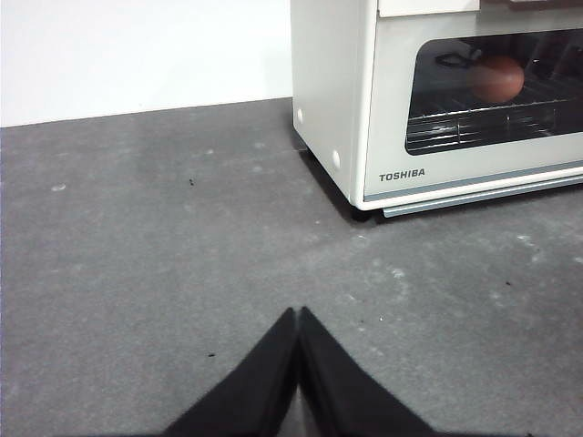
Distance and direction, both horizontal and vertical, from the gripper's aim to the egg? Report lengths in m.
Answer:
right: 0.154 and up: 0.061
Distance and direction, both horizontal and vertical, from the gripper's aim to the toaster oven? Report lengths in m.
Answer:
right: 0.093 and up: 0.018
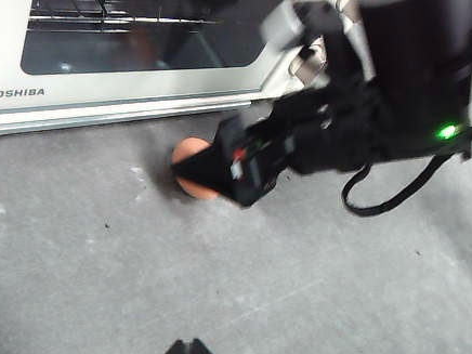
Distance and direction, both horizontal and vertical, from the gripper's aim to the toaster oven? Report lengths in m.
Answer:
left: 0.107 and up: 0.069
